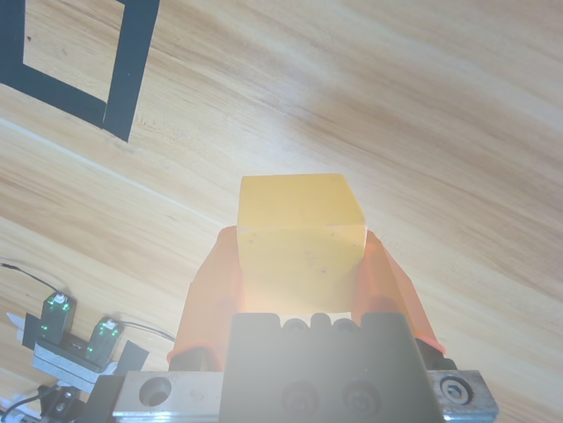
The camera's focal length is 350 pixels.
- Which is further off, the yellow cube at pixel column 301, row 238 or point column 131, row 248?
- Point column 131, row 248
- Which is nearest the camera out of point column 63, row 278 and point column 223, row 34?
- Point column 223, row 34
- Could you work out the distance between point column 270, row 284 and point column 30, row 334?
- Roughly 367 mm
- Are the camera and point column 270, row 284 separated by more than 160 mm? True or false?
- False
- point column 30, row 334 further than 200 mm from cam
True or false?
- True
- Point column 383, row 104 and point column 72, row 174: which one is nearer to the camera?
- Point column 383, row 104
